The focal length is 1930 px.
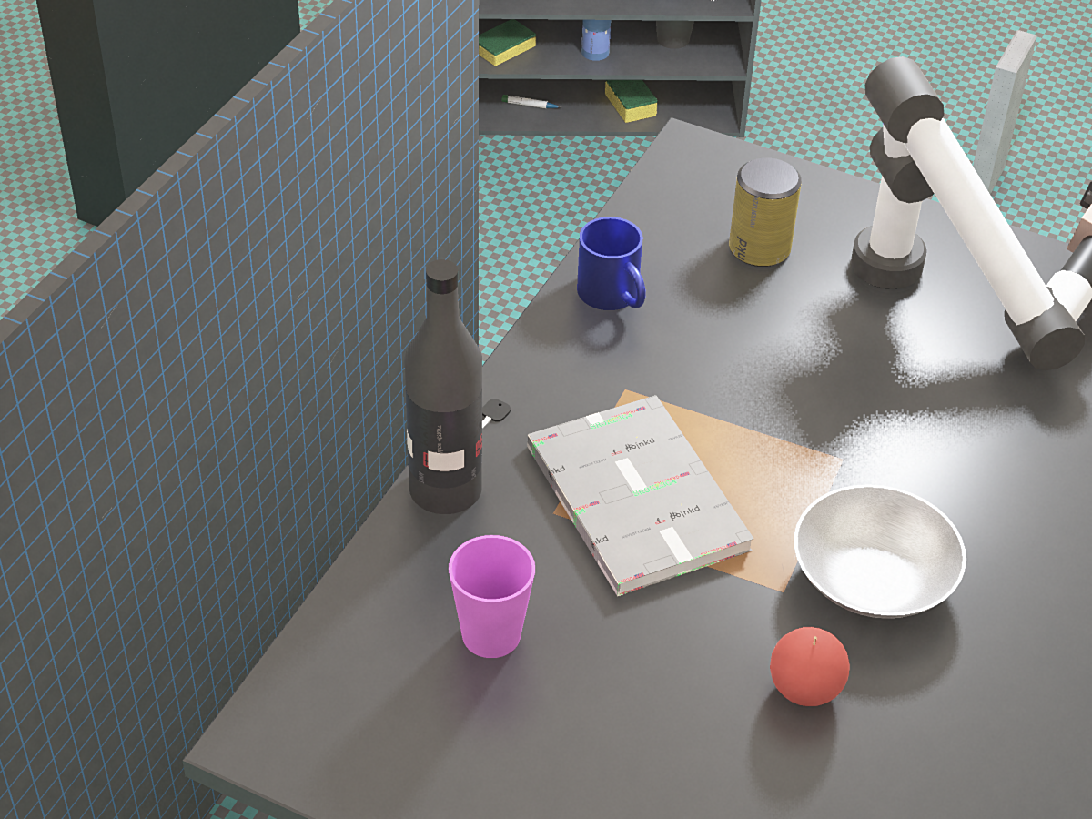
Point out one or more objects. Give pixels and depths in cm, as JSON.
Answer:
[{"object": "can", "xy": [764, 211], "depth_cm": 220.8}, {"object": "bowl", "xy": [879, 551], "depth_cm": 196.3}]

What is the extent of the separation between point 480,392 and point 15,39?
7.564 ft

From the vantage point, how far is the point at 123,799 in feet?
7.72

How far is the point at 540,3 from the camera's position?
350.8cm

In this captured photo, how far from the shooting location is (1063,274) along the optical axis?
215.8 centimetres

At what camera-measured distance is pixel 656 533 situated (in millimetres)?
1951

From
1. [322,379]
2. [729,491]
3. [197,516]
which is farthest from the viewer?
[322,379]

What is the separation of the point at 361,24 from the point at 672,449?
0.63 meters

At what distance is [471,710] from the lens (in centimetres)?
181.7

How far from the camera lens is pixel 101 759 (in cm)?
226.1

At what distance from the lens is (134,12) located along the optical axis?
10.470ft

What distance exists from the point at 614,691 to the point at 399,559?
265 millimetres

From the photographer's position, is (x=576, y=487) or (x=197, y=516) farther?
(x=197, y=516)

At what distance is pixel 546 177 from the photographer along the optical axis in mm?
3588

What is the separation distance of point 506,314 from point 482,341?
0.08 meters

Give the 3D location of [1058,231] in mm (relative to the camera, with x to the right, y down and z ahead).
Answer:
(934, -324, 3517)

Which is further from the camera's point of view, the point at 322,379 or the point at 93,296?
the point at 322,379

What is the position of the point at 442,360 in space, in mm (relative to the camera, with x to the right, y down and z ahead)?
(-99, -47, 1845)
